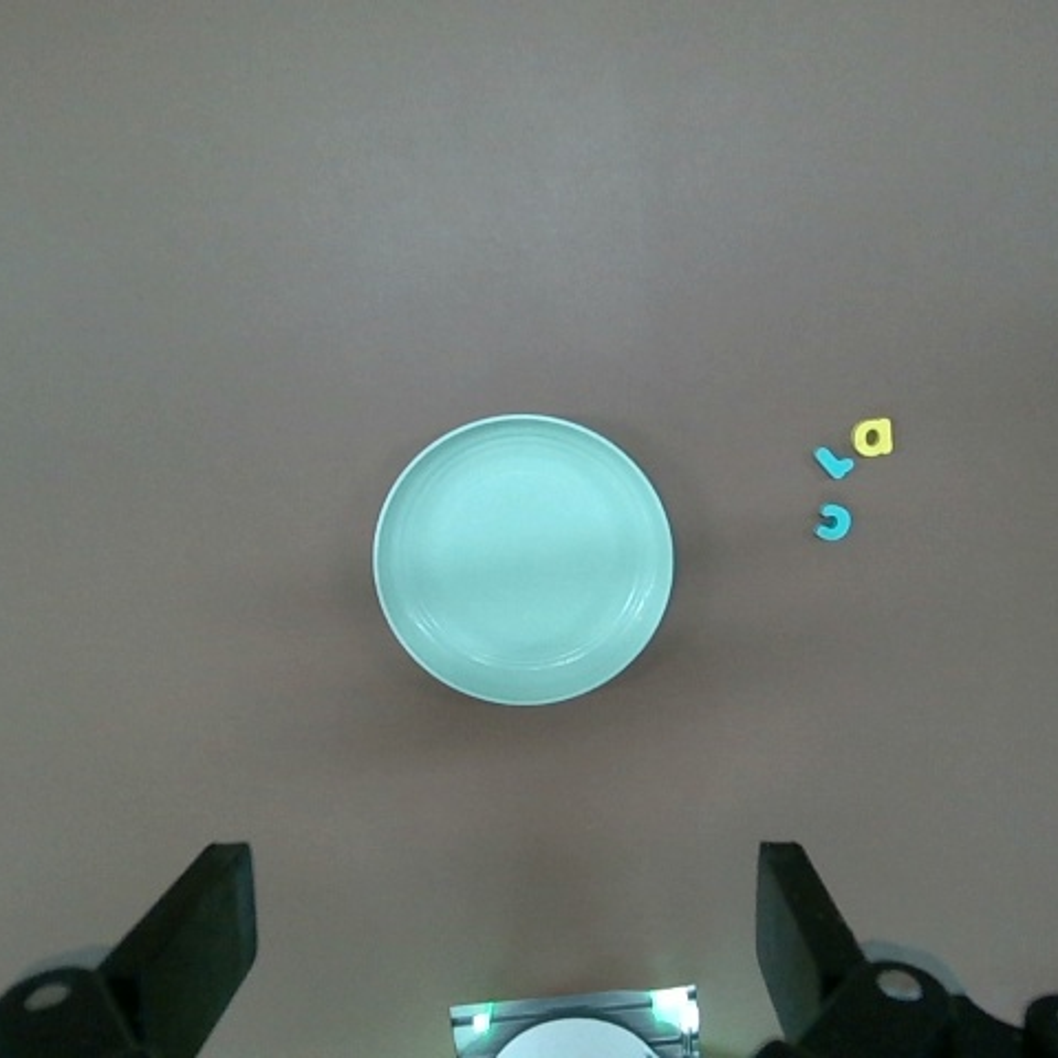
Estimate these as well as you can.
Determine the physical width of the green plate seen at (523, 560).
20.0 cm
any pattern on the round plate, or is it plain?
plain, glossy, no pattern
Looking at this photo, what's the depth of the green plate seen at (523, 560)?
58.7 cm
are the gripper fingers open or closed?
wide open
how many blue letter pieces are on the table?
There are two blue letter pieces.
